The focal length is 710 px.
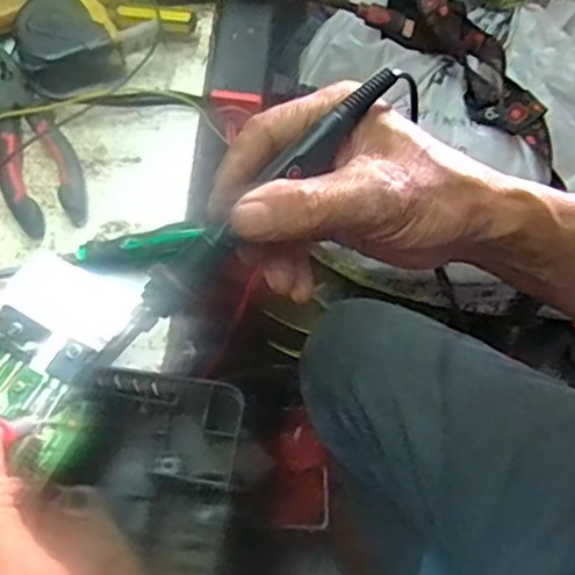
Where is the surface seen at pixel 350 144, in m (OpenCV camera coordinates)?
(0.029, -0.068, 0.330)

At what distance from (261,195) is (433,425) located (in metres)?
0.322

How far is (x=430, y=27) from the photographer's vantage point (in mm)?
616

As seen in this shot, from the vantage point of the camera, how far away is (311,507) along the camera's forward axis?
2.803 feet

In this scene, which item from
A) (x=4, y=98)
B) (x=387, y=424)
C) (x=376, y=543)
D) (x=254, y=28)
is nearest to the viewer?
(x=4, y=98)

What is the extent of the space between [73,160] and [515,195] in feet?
0.886

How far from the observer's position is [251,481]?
843mm

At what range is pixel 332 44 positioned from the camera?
0.646m

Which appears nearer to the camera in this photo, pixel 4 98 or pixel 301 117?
pixel 301 117

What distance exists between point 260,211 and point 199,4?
281mm

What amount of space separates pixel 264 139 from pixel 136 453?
174 mm

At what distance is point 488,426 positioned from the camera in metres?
0.557

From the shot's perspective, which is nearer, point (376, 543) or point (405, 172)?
point (405, 172)

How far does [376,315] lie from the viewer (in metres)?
0.617

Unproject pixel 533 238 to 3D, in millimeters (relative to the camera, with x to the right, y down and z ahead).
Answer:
(120, -25, 355)

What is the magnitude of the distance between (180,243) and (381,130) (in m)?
0.141

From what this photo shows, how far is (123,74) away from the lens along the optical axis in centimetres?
49.3

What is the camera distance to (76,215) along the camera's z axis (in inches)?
17.27

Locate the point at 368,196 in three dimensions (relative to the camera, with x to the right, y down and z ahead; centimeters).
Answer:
(3.5, -4.0, 31.0)

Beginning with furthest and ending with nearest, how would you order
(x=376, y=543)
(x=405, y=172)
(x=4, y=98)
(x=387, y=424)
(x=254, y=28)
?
1. (x=376, y=543)
2. (x=387, y=424)
3. (x=254, y=28)
4. (x=4, y=98)
5. (x=405, y=172)

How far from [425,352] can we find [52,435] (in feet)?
1.148

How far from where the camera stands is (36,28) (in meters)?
0.460
